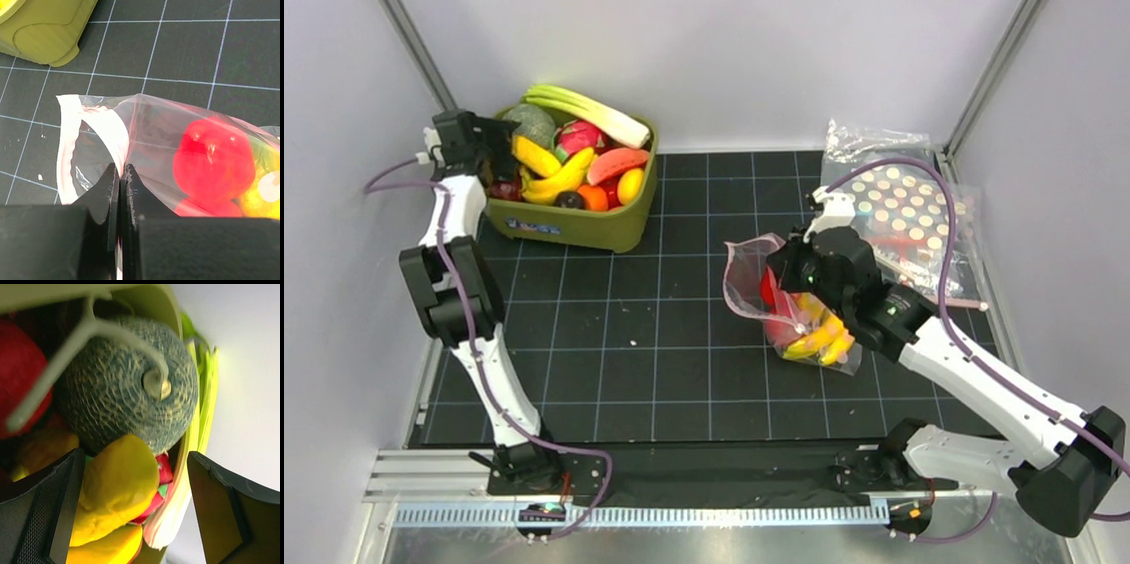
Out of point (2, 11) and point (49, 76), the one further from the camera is point (49, 76).
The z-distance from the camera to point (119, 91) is 43.4 centimetres.
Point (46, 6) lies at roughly 35.4 centimetres from the camera.
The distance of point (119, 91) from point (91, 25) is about 16.1 centimetres.
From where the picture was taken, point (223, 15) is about 40.7 centimetres away.
